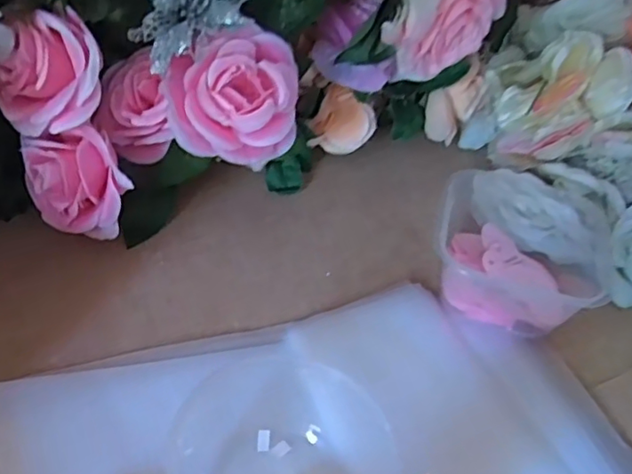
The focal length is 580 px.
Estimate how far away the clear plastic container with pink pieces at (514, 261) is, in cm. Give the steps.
Endpoints: (438, 252), (610, 252)
Physical span ≈ 13.0 cm
Apparent span = 610 - 438 = 172 px
Depth = focal length · physical span / apparent span = 580 · 13.0 / 172 = 43.8 cm
